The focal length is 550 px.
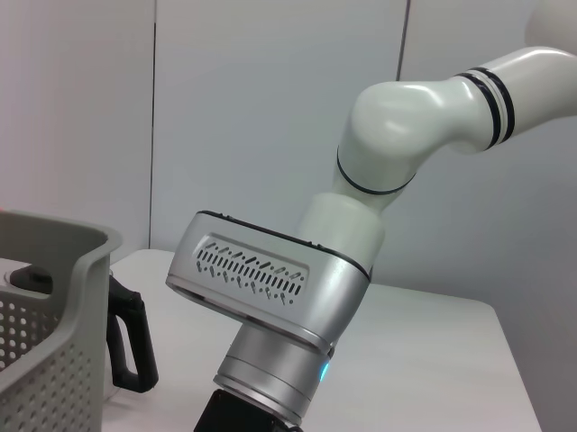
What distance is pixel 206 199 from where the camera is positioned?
89.8 centimetres

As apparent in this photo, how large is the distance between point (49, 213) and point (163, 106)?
276 mm

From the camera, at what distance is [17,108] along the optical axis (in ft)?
1.980

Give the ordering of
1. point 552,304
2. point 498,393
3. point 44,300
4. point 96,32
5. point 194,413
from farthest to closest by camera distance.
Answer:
point 552,304 → point 96,32 → point 498,393 → point 194,413 → point 44,300

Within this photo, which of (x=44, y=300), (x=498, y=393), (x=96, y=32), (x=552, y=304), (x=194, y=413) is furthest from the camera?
(x=552, y=304)

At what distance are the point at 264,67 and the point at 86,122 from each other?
0.901 feet

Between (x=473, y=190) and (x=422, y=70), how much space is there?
192 mm

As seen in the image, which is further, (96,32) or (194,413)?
(96,32)

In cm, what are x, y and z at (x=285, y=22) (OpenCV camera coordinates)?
(0.4, -29.2, 81.3)

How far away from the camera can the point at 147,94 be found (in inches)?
34.03

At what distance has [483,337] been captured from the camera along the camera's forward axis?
2.357 feet

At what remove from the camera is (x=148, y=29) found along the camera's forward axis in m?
0.843

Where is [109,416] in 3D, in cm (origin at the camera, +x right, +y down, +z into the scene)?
(-15.2, 17.4, 48.8)

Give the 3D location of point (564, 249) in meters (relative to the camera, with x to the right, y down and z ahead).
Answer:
(0.417, 0.045, 0.819)

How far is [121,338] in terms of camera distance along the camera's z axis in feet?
1.620

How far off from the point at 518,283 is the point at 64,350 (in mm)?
714

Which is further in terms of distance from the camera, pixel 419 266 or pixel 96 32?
pixel 419 266

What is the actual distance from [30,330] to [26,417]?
14.1 centimetres

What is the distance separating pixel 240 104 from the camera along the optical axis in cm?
85.3

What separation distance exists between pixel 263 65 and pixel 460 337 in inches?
18.88

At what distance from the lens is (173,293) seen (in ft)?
2.483

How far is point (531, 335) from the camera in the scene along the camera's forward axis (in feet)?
2.808

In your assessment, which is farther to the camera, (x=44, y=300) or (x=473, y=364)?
(x=473, y=364)
